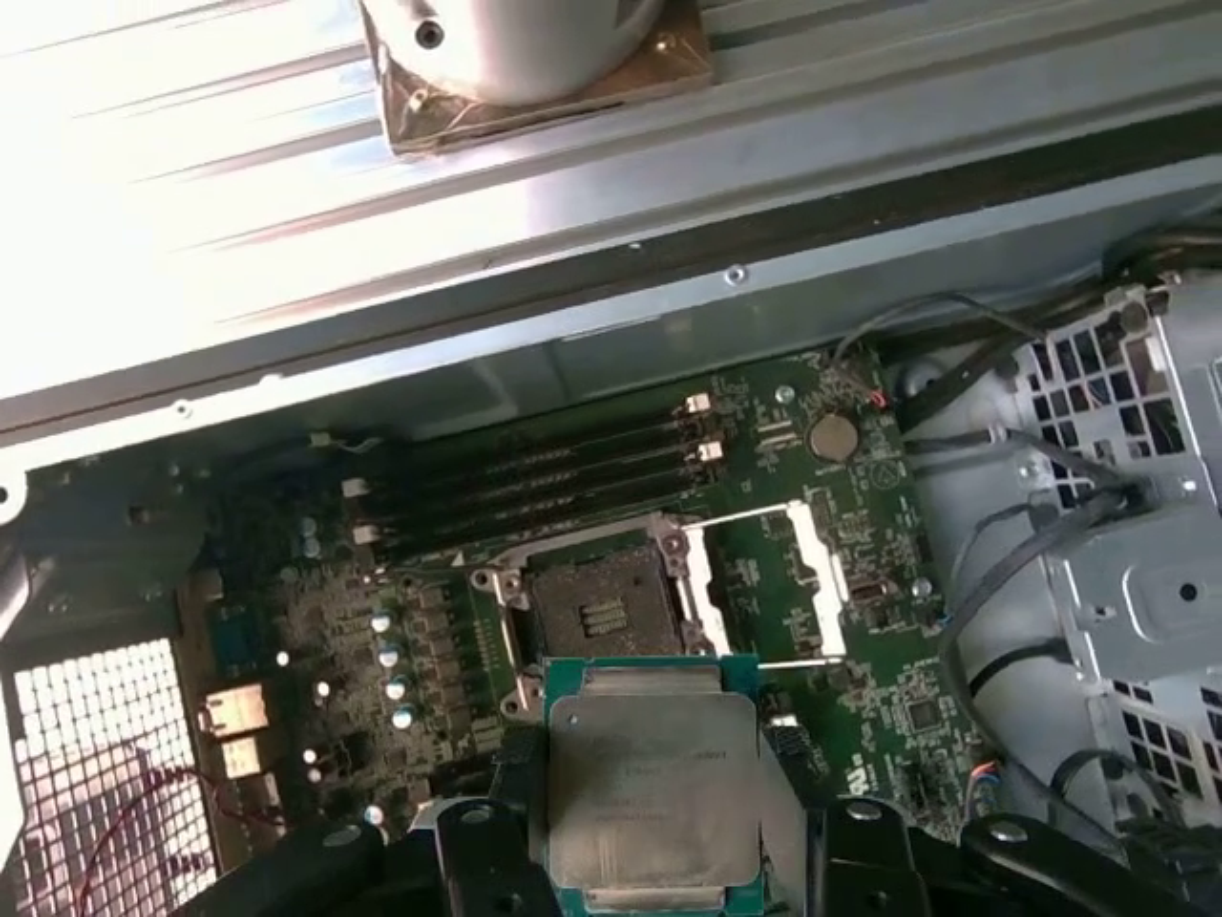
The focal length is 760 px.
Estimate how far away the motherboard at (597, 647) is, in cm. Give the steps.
Actual size ≈ 28.2 cm
Edges: (264, 710), (934, 584)
Size in pixels = sqrt((934 - 264)^2 + (710 - 584)^2) = 682 px
Distance = focal length * actual size / size in pixels = 760 * 28.2 / 682 = 31.4 cm
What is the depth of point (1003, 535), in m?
0.34
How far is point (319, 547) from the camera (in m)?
0.32
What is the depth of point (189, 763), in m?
0.28
